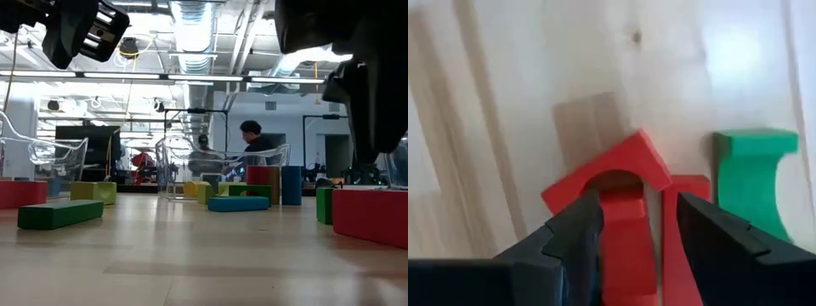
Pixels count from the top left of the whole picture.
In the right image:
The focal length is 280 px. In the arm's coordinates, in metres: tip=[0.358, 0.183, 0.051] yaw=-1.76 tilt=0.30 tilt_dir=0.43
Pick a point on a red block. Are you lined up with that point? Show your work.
Red block: at (624, 230)
Spot straight below the gripper: (643, 186)
Error right in the picture: about -0.009 m
Error up in the picture: about -0.022 m
Picture right, in the arm's axes = (cos(yaw), sin(yaw)) = (cos(-1.76), sin(-1.76)) = (-0.188, -0.982)
Picture up, in the arm's axes = (-sin(yaw), cos(yaw)) = (0.982, -0.188)
Move = error right * picture right + error up * picture up = -0.009 * (-0.188, -0.982) + (-0.022) * (0.982, -0.188) = (-0.020, 0.013) m
New position = tip + move = (0.358, 0.183) + (-0.020, 0.013) = (0.338, 0.196) m
Distance to move = sqrt((-0.020)^2 + 0.013^2) = 0.024 m
Lined up (within 0.02 m)? 0.024 >= 0.02, so no
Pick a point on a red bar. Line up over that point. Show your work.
Red bar: at (674, 245)
Spot straight below the gripper: (643, 186)
Error right in the picture: about 0.016 m
Error up in the picture: about -0.034 m
Picture right, in the arm's axes = (cos(yaw), sin(yaw)) = (cos(-1.76), sin(-1.76)) = (-0.188, -0.982)
Picture up, in the arm's axes = (-sin(yaw), cos(yaw)) = (0.982, -0.188)
Move = error right * picture right + error up * picture up = 0.016 * (-0.188, -0.982) + (-0.034) * (0.982, -0.188) = (-0.036, -0.009) m
New position = tip + move = (0.358, 0.183) + (-0.036, -0.009) = (0.322, 0.174) m
Distance to move = sqrt((-0.036)^2 + (-0.009)^2) = 0.037 m
Lined up to begin with (within 0.02 m)? 0.037 >= 0.02, so no
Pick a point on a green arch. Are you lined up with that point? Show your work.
Green arch: at (753, 182)
Spot straight below the gripper: (643, 186)
Error right in the picture: about 0.051 m
Error up in the picture: about 0.003 m
Picture right, in the arm's axes = (cos(yaw), sin(yaw)) = (cos(-1.76), sin(-1.76)) = (-0.188, -0.982)
Picture up, in the arm's axes = (-sin(yaw), cos(yaw)) = (0.982, -0.188)
Move = error right * picture right + error up * picture up = 0.051 * (-0.188, -0.982) + 0.003 * (0.982, -0.188) = (-0.007, -0.051) m
New position = tip + move = (0.358, 0.183) + (-0.007, -0.051) = (0.351, 0.132) m
Distance to move = sqrt((-0.007)^2 + (-0.051)^2) = 0.051 m
Lined up (within 0.02 m)? 0.051 >= 0.02, so no
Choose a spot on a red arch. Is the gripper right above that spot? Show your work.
Red arch: at (629, 156)
Spot straight below the gripper: (643, 186)
Error right in the picture: about -0.007 m
Error up in the picture: about 0.015 m
Picture right, in the arm's axes = (cos(yaw), sin(yaw)) = (cos(-1.76), sin(-1.76)) = (-0.188, -0.982)
Picture up, in the arm's axes = (-sin(yaw), cos(yaw)) = (0.982, -0.188)
Move = error right * picture right + error up * picture up = -0.007 * (-0.188, -0.982) + 0.015 * (0.982, -0.188) = (0.016, 0.004) m
New position = tip + move = (0.358, 0.183) + (0.016, 0.004) = (0.374, 0.187) m
Distance to move = sqrt(0.016^2 + 0.004^2) = 0.016 m
Lined up (within 0.02 m)? 0.016 < 0.02, so yes
